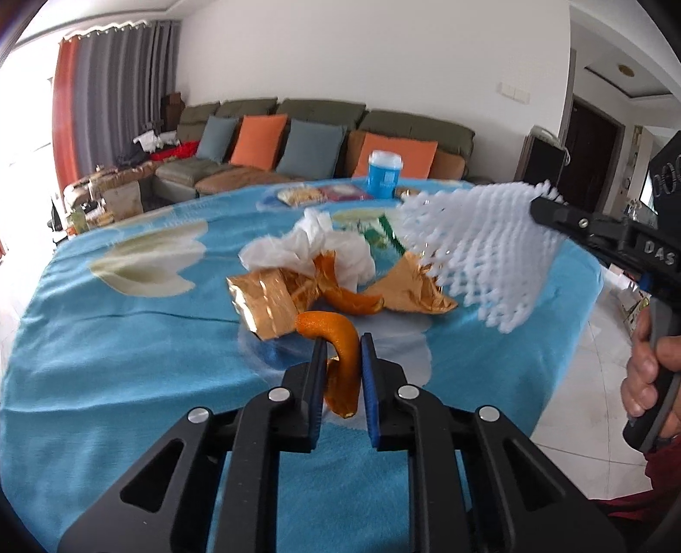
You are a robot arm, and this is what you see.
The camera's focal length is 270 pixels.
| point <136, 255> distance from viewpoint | 8.7 inches |
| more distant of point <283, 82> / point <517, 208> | point <283, 82> |
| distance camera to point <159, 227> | 10.9 inches |
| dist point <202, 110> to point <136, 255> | 105.9 inches |
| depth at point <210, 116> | 70.9 inches |
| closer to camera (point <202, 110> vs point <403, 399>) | point <403, 399> |
